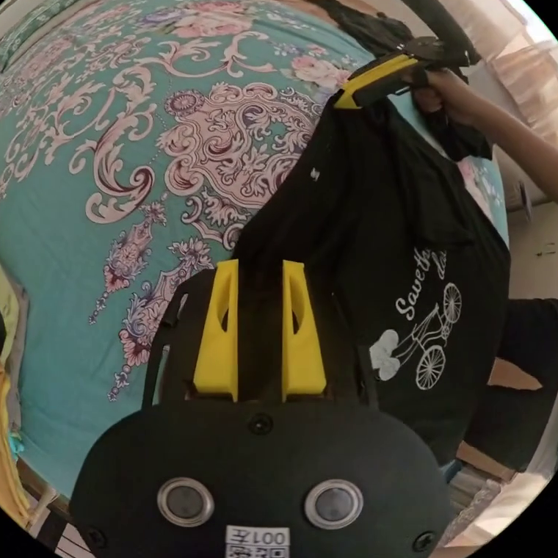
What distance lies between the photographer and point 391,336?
0.754 ft

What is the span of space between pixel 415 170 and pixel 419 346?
25.5 centimetres

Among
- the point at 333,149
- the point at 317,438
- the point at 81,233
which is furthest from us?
the point at 333,149

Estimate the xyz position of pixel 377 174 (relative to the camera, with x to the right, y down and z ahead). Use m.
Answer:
(0.129, -0.131, 0.228)

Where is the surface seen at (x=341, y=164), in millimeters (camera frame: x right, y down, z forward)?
(75, -132, 213)

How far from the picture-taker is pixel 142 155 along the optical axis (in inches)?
6.39

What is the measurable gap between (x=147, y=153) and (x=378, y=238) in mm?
273

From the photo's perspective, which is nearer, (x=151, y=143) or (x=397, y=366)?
(x=151, y=143)

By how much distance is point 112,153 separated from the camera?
0.499ft

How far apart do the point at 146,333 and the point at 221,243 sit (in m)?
0.110

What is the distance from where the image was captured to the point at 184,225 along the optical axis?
0.574 ft

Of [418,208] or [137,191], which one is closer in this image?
[137,191]

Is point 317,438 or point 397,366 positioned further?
point 397,366

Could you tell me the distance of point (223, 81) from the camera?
18.6 cm

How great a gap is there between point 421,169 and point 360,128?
0.410 ft

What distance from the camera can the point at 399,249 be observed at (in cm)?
23.4

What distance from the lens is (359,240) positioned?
0.705 ft

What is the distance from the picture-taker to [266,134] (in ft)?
0.651

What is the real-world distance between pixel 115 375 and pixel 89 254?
122mm

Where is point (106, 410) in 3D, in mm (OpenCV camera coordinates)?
(-179, 144, 144)

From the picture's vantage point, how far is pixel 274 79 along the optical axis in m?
0.205

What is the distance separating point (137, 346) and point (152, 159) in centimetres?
18.7

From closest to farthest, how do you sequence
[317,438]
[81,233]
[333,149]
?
[317,438], [81,233], [333,149]
